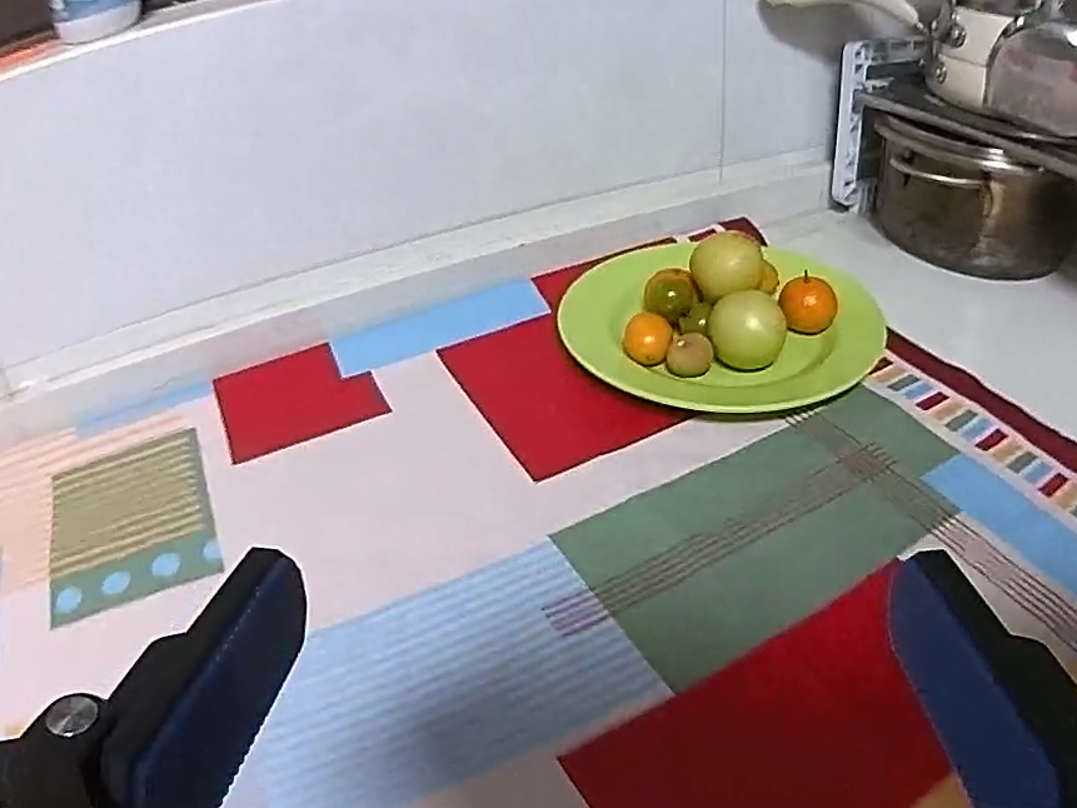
Euclidean distance the green plate at pixel (817, 367) to the green fruit at pixel (747, 327): 0.05 meters.
width of the green fruit at pixel (747, 327): 0.05 meters.
